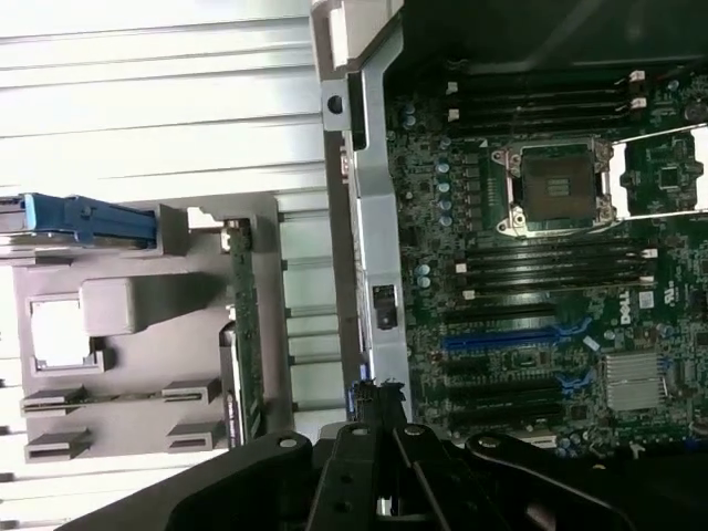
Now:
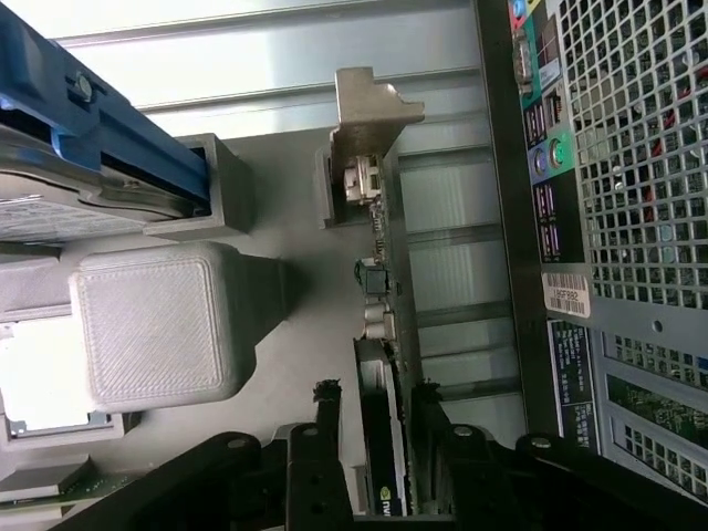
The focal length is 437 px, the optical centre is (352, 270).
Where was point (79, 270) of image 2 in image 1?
[82, 285]
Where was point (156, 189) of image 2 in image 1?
[124, 239]
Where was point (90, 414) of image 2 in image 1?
[85, 358]
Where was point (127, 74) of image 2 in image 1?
[116, 152]
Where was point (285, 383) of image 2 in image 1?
[203, 347]
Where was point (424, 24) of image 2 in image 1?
[300, 131]
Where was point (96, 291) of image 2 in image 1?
[88, 294]
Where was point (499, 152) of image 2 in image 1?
[335, 215]
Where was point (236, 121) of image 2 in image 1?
[181, 185]
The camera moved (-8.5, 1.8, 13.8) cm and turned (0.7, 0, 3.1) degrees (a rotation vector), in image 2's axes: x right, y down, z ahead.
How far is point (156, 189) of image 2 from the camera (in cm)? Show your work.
Match in image 1: (124, 239)
Lens distortion: small
Corrected for the turn = (124, 239) rotated by (-0.7, 0, -3.1) degrees = (123, 257)
Disparity in y = 257 - 189 = 68 px
Pixels from centre = 257 - 270 = -13 px
Depth = (focal length * move down - pixels from centre * move ahead) / disparity = (437 * 1.8 - (-13) * 13.8) / 68 = (786.6 - (-179.4)) / 68 = 966 / 68 = 14.2 cm
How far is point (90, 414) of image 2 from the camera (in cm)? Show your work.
Match in image 1: (85, 358)
Lens distortion: small
Corrected for the turn = (85, 358) rotated by (-0.7, 0, -3.1) degrees = (90, 378)
Disparity in y = 378 - 414 = -36 px
Pixels from centre = 378 - 270 = 108 px
Depth = (focal length * move down - pixels from centre * move ahead) / disparity = (437 * 1.8 - 108 * 13.8) / (-36) = (786.6 - 1490.4) / (-36) = -703.8 / (-36) = 19.5 cm
